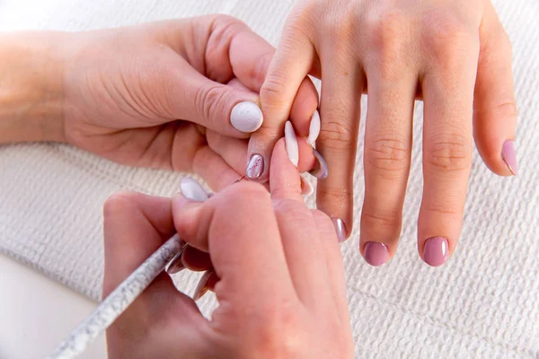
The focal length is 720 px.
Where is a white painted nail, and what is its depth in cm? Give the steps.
Pixel: (291, 144)
Edges: (287, 121), (296, 166)
Size in the image = √((296 − 287)² + (166 − 121)²) = 46 px
Real size ≈ 1.6 cm
Depth = focal length × real size ÷ size in the image = 720 × 1.6 ÷ 46 = 25.0 cm
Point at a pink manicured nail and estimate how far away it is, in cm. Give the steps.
Pixel: (509, 155)
Edges: (507, 140), (515, 175)
Size in the image = √((515 − 507)² + (175 − 140)²) = 36 px
Real size ≈ 1.3 cm
Depth = focal length × real size ÷ size in the image = 720 × 1.3 ÷ 36 = 26.0 cm
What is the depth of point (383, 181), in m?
0.263
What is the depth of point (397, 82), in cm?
26.3
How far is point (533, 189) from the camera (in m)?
0.302
